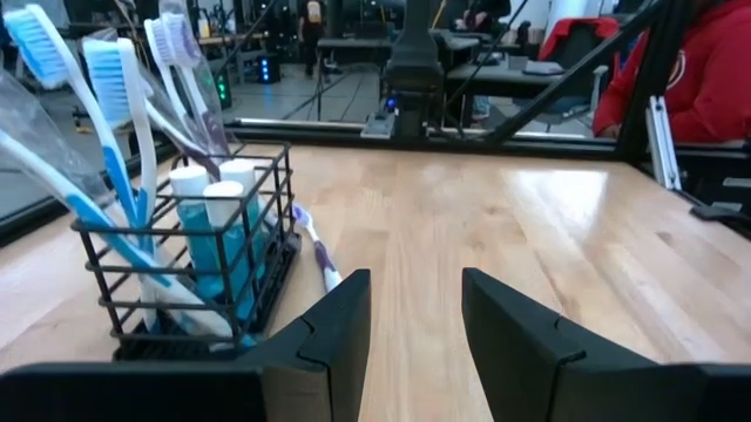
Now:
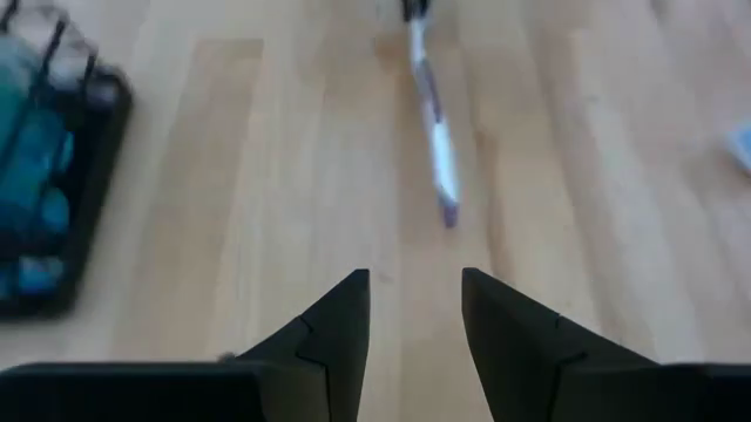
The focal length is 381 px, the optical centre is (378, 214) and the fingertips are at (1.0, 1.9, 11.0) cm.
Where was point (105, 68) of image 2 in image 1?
[297, 229]
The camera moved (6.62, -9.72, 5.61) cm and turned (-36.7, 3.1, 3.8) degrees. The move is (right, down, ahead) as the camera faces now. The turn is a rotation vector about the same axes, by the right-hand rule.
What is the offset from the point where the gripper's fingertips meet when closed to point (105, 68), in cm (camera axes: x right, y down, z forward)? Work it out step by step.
Match in image 1: (297, 229)
Lens distortion: small
Corrected for the turn = (297, 229) rotated by (36.7, -3.1, -3.8) degrees = (247, -41)
Parallax in x = 247 - 105 = 142 px
Pixels from centre = 247 - 378 = -131 px
Depth = (focal length * move right - pixels from centre * move ahead) / parallax = (381 * 6.62 - (-131) * 5.61) / 142 = (2522.22 - (-734.91)) / 142 = 3257.13 / 142 = 22.9 cm
Right of the camera ≈ -16.7 cm
Down from the camera ≈ -9.0 cm
From the fingertips = (right, down, depth) - fingertips = (-16.7, -9.0, 22.9) - (1.0, 1.9, 11.0) = (-17.7, -10.9, 11.9) cm
If I closed now, would that point be between the fingertips? no
